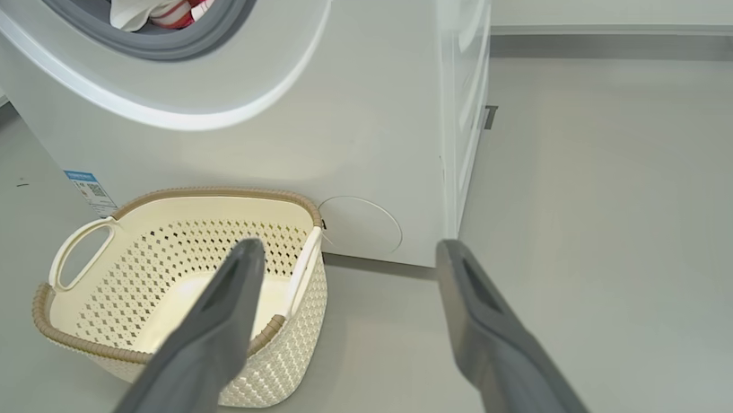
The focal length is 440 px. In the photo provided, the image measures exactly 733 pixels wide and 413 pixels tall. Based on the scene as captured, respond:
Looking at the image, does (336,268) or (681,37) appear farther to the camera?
(681,37)

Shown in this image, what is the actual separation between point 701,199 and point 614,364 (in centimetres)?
29.1

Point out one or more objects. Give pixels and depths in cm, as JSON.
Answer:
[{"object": "washing machine", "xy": [333, 113], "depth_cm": 40.3}]

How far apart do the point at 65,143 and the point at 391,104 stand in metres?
0.451

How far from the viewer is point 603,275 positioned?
0.532 metres

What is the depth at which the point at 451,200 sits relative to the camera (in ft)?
1.551

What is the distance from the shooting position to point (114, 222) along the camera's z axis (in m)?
0.490

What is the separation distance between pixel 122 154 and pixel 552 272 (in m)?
0.541

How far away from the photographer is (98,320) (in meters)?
0.461

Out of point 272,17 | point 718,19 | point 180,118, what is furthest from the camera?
point 718,19

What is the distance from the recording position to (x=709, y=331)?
1.531 feet

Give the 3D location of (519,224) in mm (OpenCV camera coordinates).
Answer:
(201, 24, 603)

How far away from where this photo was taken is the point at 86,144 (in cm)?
53.9

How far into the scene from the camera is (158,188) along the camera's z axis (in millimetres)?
562

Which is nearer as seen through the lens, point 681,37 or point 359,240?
point 359,240

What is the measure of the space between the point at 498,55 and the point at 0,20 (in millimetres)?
851

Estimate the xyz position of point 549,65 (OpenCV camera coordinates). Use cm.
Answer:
(35.7, -27.5, 89.7)

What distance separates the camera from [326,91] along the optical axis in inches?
15.27
